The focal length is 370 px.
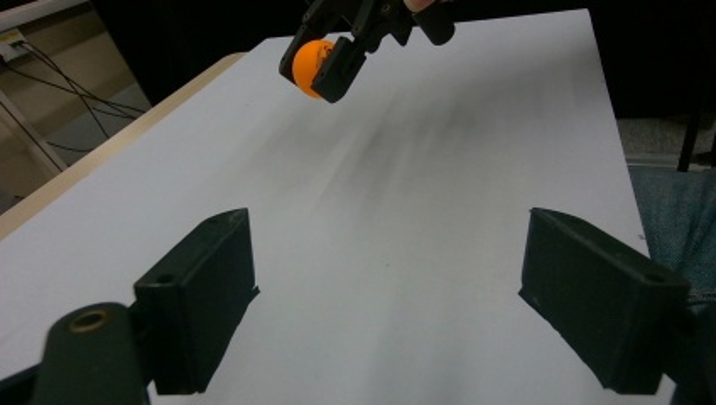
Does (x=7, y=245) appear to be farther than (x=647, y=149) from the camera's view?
No

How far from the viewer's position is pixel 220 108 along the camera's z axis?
477mm

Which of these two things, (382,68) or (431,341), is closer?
(431,341)

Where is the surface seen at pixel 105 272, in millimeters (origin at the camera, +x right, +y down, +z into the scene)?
(-193, 53, 278)

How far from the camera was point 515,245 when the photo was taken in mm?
233

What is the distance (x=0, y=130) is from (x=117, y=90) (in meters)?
0.466

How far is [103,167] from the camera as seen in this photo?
16.08 inches

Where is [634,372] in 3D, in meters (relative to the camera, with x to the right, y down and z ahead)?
(0.053, 0.033, 0.070)

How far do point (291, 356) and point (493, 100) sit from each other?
0.311 meters

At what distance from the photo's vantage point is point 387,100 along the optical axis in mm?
415

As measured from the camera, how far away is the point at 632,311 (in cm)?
6.7

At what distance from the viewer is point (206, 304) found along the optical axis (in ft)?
0.238

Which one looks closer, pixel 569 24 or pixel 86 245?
pixel 86 245

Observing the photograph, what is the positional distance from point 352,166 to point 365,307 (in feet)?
0.484

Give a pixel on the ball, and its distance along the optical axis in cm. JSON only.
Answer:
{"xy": [308, 68], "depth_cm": 25.4}

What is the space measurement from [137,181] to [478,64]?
0.404 metres

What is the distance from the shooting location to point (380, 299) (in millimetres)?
220

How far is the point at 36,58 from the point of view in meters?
1.438
